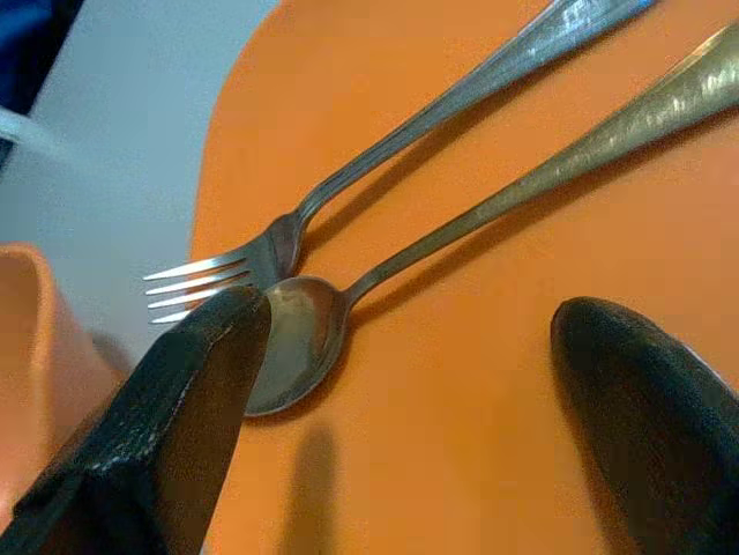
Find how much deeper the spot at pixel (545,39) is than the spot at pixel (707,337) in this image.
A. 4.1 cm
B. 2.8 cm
B

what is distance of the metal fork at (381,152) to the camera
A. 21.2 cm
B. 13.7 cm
B

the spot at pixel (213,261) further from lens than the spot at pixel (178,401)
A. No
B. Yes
B

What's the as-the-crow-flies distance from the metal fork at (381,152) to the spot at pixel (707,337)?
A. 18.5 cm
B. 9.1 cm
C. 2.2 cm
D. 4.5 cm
B

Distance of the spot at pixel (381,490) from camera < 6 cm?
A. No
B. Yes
A

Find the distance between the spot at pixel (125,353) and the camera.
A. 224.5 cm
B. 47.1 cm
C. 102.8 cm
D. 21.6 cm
D

